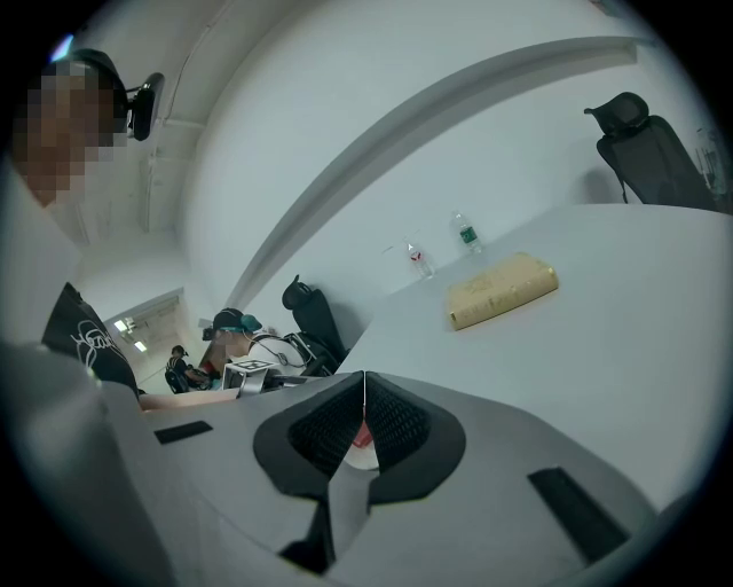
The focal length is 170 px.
how far away is the spot at pixel [215, 298] from the camera in this shot
Answer:
about 63.7 inches
What's the range from the camera to the spot at pixel [215, 330]?
Answer:
about 28.6 inches
the depth at the spot at pixel [310, 276]?
Answer:
about 45.6 inches
How long would a straight line from the spot at pixel [479, 218] to the spot at pixel [351, 128] be?
Answer:
about 28.3 inches
Given the spot at pixel [479, 218] and the spot at pixel [520, 280], return the one farther from the camera.
Answer:
the spot at pixel [479, 218]
Check whether the distance from the camera to the spot at pixel [439, 155] exceeds 10 inches.
Answer:
yes
How far apart, point to point, are the spot at pixel [310, 276] and the spot at pixel [215, 330]?
Answer:
about 26.2 inches
